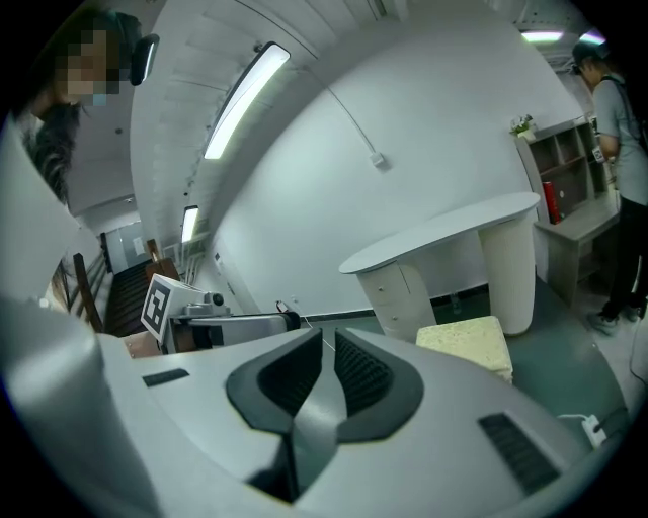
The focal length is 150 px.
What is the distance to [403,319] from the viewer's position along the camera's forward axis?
32.21 inches

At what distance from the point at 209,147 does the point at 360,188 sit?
143.5cm

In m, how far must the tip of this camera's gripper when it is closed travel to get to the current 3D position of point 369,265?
0.691

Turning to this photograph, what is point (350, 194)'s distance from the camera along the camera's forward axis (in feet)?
4.003

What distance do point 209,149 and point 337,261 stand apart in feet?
5.465

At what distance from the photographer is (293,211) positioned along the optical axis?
5.205 feet

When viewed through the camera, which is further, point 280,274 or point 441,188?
point 280,274

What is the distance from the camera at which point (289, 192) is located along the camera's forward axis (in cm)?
152.9

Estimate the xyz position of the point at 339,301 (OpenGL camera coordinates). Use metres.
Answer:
(0.149, -0.524, -1.694)

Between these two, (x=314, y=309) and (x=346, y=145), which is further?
(x=314, y=309)

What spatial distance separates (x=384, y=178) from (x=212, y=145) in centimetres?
154.4

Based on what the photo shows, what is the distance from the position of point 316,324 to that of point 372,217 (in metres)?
1.534

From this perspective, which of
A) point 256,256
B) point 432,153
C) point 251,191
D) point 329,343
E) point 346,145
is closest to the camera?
point 432,153

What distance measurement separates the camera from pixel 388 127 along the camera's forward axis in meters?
0.878

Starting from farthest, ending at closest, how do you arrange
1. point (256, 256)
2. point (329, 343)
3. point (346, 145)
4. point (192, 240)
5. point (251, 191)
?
point (192, 240) → point (256, 256) → point (251, 191) → point (329, 343) → point (346, 145)

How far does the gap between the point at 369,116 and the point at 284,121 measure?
903mm

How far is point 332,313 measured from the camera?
71.50 inches

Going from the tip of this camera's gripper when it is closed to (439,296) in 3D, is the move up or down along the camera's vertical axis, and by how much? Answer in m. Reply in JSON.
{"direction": "down", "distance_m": 0.295}

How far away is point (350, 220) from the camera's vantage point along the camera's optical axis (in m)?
1.300

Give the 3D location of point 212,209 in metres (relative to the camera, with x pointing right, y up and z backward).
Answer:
(-2.315, 0.934, -2.600)

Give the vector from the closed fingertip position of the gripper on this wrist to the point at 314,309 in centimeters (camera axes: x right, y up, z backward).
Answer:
(-15.5, -65.2, -185.3)

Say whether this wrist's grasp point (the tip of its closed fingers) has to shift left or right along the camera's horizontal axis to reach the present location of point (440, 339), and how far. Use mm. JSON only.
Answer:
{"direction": "right", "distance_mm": 452}

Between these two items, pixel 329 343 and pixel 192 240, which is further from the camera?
pixel 192 240

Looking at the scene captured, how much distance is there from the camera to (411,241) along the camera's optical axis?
0.731 metres

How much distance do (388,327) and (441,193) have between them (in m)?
0.980

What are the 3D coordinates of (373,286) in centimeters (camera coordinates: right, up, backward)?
(26.1, -17.3, -82.9)

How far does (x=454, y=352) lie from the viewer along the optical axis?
0.387 meters
